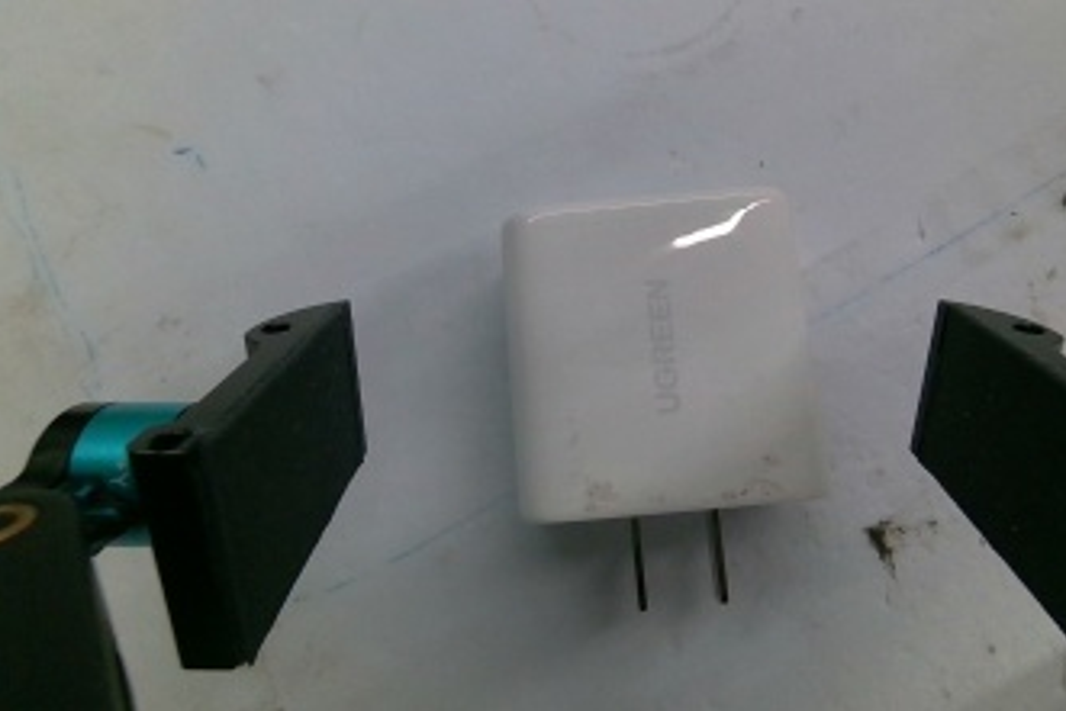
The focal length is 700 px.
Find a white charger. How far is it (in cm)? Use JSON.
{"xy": [655, 291], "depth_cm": 10.7}
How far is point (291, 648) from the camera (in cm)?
12.4
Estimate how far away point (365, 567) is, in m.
0.126
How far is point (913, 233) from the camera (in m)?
0.134
